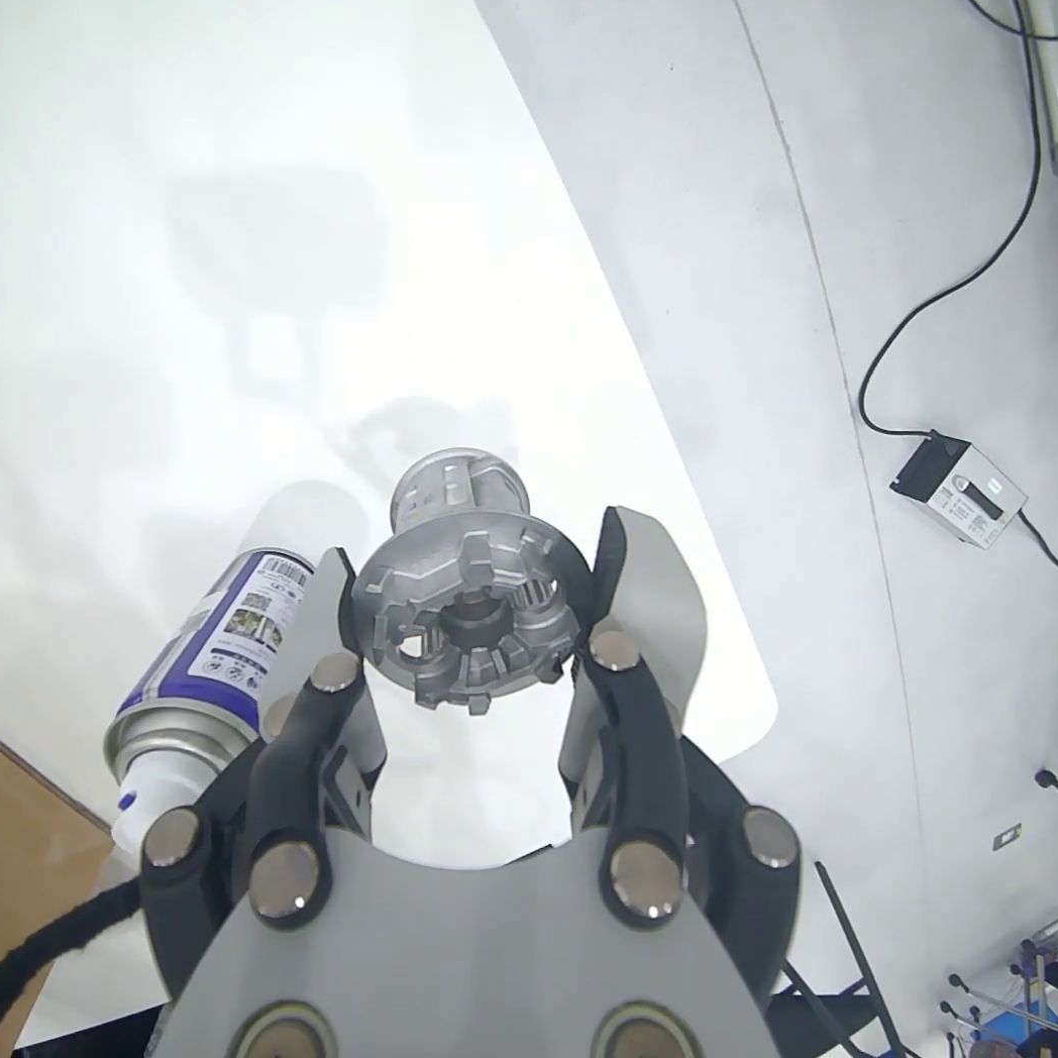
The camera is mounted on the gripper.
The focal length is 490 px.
Operator: Planning a pinch grasp on the power adapter seen at (961, 494): how wide is it, in centimeters? Just the number.
Robot: 15.6
Operator: Which one is more in the foreground, the power adapter seen at (961, 494) or the silver metal gear housing seen at (466, 618)?
Robot: silver metal gear housing
Operator: I want to know how far the power adapter seen at (961, 494) is from the silver metal gear housing seen at (466, 618). I need it in centimeters. Just the number.
Robot: 121.2
